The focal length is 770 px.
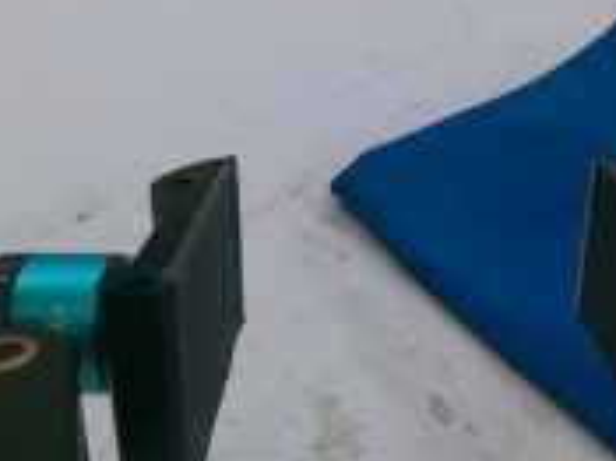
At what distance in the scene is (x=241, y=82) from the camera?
33.4 cm

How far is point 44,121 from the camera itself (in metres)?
0.31

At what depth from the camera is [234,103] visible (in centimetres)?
32.3

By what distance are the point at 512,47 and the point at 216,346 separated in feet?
1.02

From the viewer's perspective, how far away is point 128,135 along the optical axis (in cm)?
30.4

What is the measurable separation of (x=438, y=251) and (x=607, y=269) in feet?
0.49

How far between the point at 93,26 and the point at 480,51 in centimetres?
18.5

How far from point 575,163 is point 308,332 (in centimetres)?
13.4

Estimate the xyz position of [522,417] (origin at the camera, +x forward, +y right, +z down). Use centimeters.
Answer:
(21.6, 6.1, 5.3)

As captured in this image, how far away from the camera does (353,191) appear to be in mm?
270

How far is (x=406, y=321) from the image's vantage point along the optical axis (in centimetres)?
24.0

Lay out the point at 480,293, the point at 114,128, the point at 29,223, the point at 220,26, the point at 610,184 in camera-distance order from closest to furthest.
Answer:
the point at 610,184, the point at 480,293, the point at 29,223, the point at 114,128, the point at 220,26

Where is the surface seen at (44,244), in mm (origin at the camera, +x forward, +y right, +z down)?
(260, -88, 5)

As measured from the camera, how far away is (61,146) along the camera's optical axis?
0.30 meters

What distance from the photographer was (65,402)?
2.56 inches

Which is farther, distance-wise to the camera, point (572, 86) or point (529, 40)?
point (529, 40)

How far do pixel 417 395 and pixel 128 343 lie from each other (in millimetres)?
153

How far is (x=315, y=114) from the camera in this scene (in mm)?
320

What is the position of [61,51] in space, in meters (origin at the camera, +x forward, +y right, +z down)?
(0.348, -0.111, -0.081)

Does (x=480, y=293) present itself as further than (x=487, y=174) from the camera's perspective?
No

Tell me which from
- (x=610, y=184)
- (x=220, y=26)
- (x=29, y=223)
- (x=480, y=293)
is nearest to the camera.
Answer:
(x=610, y=184)

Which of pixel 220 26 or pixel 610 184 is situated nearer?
pixel 610 184

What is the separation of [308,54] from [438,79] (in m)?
0.06
